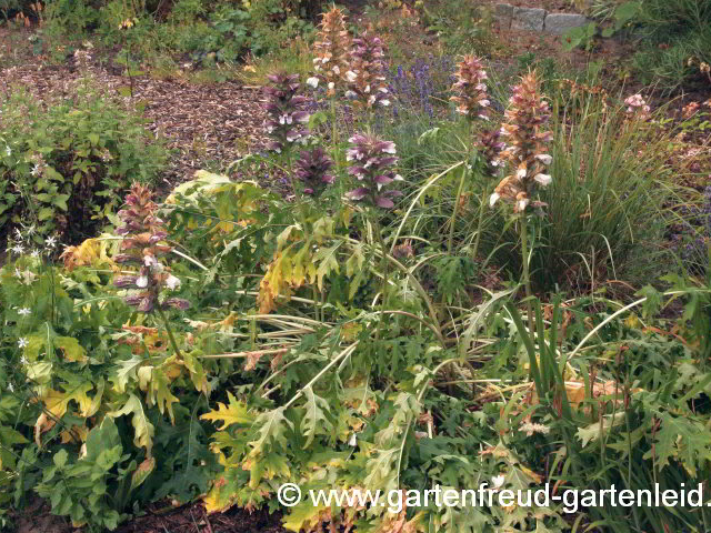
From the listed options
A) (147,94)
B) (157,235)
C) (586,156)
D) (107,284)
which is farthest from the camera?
(147,94)

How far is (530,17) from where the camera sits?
7.94 m

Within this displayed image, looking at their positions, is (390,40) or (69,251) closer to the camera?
(69,251)

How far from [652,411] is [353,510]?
3.24 feet

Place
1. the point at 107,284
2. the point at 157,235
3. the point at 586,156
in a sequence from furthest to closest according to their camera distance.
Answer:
the point at 586,156, the point at 107,284, the point at 157,235

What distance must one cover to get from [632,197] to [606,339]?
1.09 meters

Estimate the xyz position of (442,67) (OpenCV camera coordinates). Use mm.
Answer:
(696, -1590, 6288)

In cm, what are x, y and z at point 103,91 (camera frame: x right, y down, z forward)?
(-180, -125, 568)

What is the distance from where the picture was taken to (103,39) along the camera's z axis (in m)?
7.93

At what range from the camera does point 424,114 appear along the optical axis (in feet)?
16.4

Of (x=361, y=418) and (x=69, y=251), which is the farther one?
(x=69, y=251)

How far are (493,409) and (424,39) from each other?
5459 mm

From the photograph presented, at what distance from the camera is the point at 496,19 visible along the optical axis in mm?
8113

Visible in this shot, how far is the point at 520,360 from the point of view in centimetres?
290

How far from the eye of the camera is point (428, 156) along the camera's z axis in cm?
437

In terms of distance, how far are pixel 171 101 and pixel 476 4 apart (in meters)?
3.61

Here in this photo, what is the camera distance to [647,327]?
2.99 metres

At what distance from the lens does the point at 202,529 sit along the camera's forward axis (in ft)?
9.02

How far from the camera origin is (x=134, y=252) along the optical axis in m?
2.52

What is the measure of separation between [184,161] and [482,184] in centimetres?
245

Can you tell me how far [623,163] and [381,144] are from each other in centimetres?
206

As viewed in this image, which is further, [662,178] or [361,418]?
[662,178]

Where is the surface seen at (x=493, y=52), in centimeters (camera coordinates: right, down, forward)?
(126, -195, 719)
